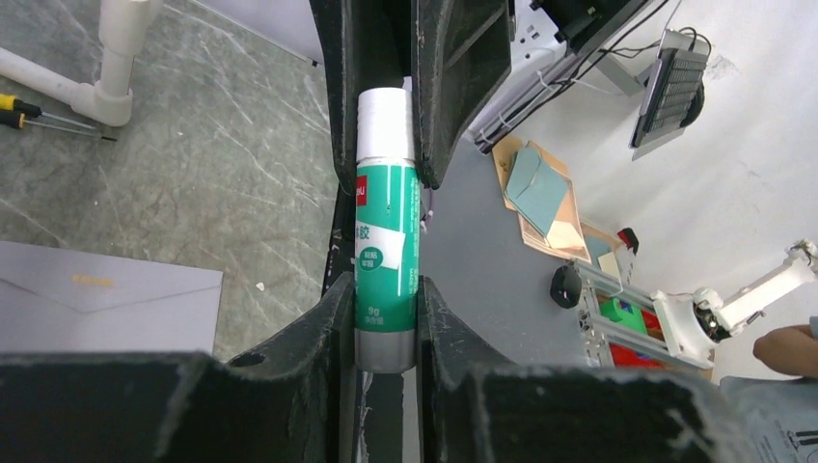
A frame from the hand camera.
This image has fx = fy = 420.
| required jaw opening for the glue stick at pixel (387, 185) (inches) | 0.7 |
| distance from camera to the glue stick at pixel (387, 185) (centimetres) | 11.7 |
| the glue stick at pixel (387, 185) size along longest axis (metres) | 0.082 |
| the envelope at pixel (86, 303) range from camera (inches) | 14.6 |
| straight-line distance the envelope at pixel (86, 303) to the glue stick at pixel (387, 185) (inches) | 15.2 |
